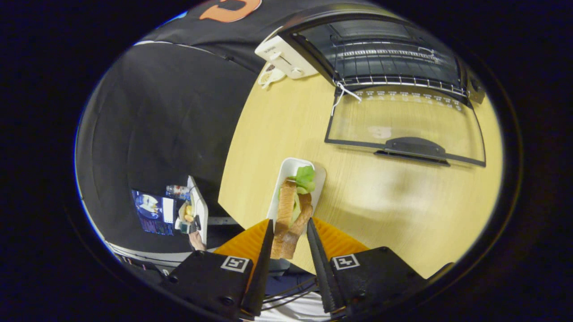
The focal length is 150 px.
(1) From this vantage point, how far off is the spot at (270,191)? Report lengths in cm. Leave out the unit.
Solution: 32.2
(2) how far between the spot at (318,163) and the spot at (270,191)
Report lengths in cm. Leave out the unit.
Solution: 13.3
(3) What is the Euclidean distance between the spot at (349,134) and the spot at (352,210)? Report lengths in cm. Leave out the unit.
Solution: 14.6
(4) Q: distance between the spot at (366,200) and the spot at (357,173)? Report lengths in cm. Leave out the unit.
Solution: 5.0
(5) camera to the spot at (318,163) distance pls
Report lengths in cm. Leave out the unit.
Solution: 26.3
(6) How far is the spot at (339,115) from me, looking through this camera? Report lengths in cm. Leave out the unit.
Solution: 25.6
